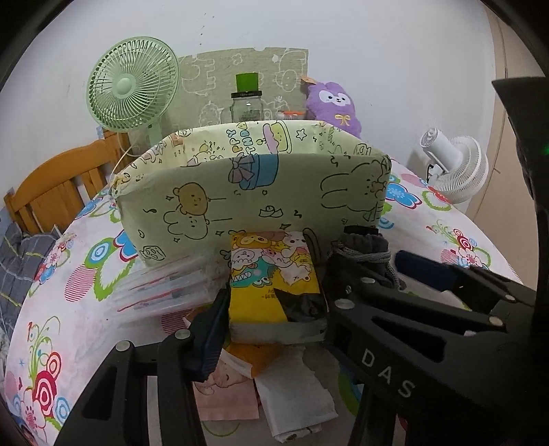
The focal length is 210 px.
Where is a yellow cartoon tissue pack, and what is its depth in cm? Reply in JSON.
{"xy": [277, 301], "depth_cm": 9.5}
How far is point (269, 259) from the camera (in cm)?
11.9
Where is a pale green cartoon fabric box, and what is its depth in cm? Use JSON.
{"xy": [208, 183], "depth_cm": 11.2}
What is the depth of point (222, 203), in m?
0.124
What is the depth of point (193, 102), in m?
0.475
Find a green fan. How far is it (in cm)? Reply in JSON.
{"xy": [136, 103], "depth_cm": 27.4}
